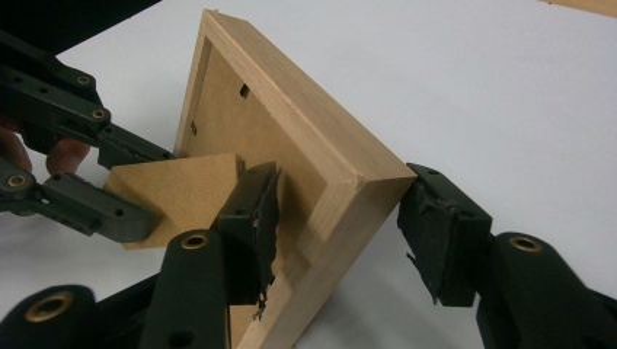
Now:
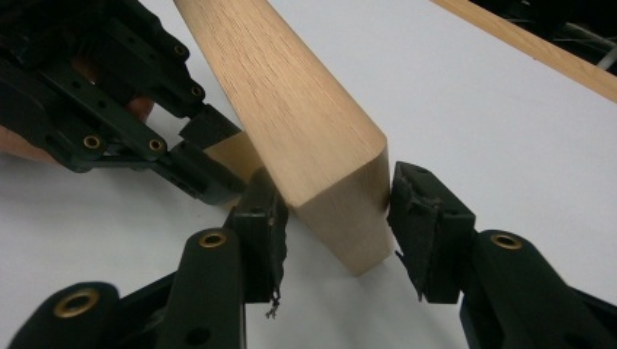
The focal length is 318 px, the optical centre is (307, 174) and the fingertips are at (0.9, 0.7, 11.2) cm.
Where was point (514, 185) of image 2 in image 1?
[526, 171]
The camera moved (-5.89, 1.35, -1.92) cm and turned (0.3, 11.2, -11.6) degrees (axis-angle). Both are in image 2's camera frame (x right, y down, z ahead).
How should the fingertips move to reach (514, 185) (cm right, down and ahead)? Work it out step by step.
Match in image 1: (526, 171)
Lens distortion: small
Corrected for the turn = (526, 171) rotated by (-0.3, -11.2, 11.6) degrees = (441, 207)
Disparity in x = 441 - 514 = -73 px
Pixels from centre = 441 - 307 = 134 px
Depth = (focal length · move right - pixels from centre · move ahead) / disparity = (318 · (-5.89) - 134 · (-1.92)) / (-73) = (-1873.02 - (-257.28)) / (-73) = -1615.74 / (-73) = 22.1 cm
Right of the camera = (x - centre x) · depth / focal length = (514 - 307) · 22.1 / 318 = 14.4 cm
Down from the camera = (y - centre y) · depth / focal length = (185 - 174) · 22.1 / 318 = 0.8 cm
From the fingertips = (right, down, depth) - fingertips = (14.4, 0.8, 22.1) - (0.9, 0.7, 11.2) = (13.5, 0.1, 10.9) cm
Is that point where the fingertips would close? no
